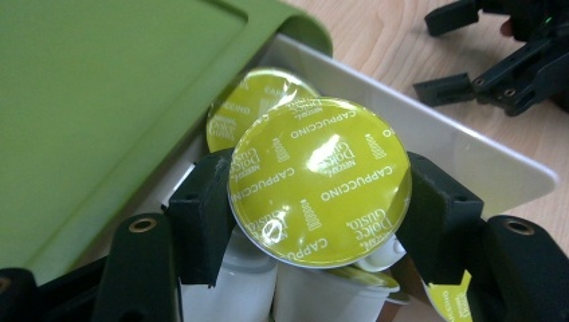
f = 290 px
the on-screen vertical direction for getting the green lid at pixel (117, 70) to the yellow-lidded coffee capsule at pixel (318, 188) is down
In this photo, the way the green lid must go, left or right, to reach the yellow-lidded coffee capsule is right.
